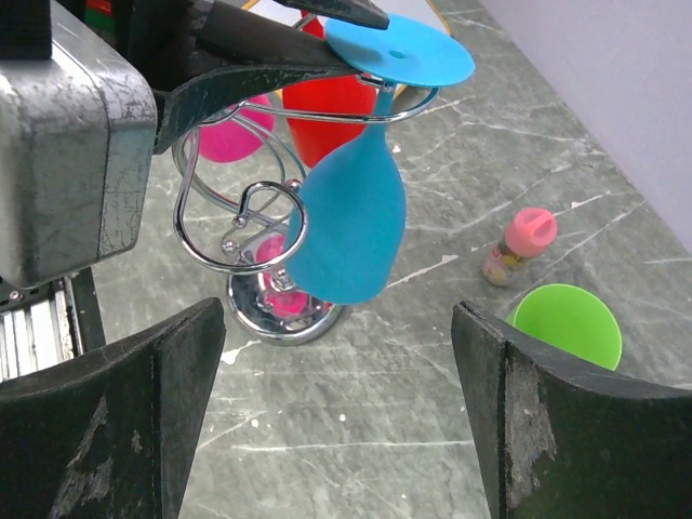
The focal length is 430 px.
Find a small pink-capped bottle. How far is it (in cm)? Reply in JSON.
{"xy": [532, 231], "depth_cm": 40.3}
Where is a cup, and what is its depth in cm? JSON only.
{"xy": [558, 314], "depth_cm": 36.7}
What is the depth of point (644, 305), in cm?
50.6
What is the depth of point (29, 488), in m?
0.061
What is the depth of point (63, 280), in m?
0.527
